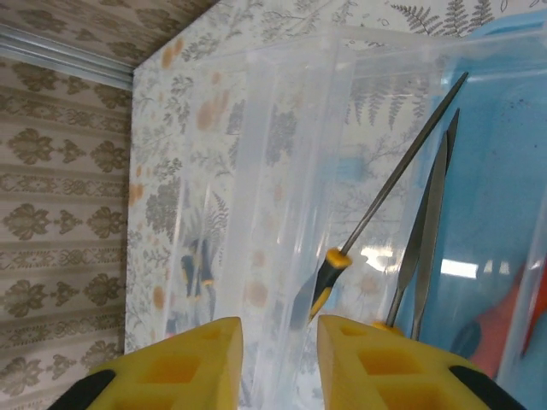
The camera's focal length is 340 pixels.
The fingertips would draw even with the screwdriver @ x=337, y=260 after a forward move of 8.9cm.
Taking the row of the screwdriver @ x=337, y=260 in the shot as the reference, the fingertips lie below it.
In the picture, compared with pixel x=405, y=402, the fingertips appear higher.
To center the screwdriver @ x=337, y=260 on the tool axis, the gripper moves 3.4cm right and 3.8cm down.
